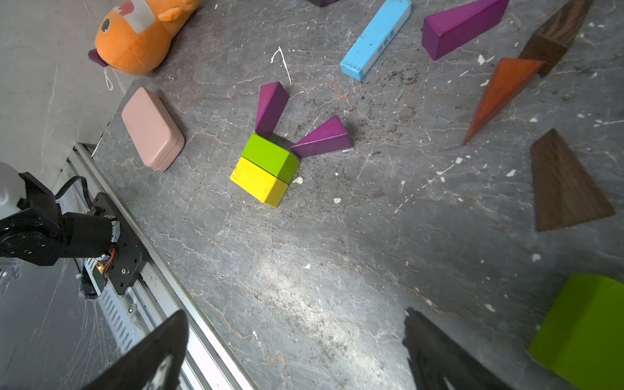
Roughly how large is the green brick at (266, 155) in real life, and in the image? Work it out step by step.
True span: about 6.6 cm
Edge pixels: (247, 144), (296, 172)
Apparent span = sqrt((296 - 247)^2 + (172 - 144)^2) = 56 px
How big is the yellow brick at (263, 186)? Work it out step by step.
True span: about 6.5 cm
Edge pixels: (234, 168), (281, 197)
Apparent span = sqrt((281 - 234)^2 + (197 - 168)^2) = 55 px
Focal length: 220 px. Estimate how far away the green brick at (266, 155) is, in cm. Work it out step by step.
Depth = focal length * true span / apparent span = 220 * 6.6 / 56 = 25.9 cm
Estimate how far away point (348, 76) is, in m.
0.260
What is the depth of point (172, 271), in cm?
30.7
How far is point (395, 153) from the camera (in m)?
0.219
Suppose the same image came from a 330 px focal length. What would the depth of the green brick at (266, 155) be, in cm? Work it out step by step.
Depth = focal length * true span / apparent span = 330 * 6.6 / 56 = 38.9 cm
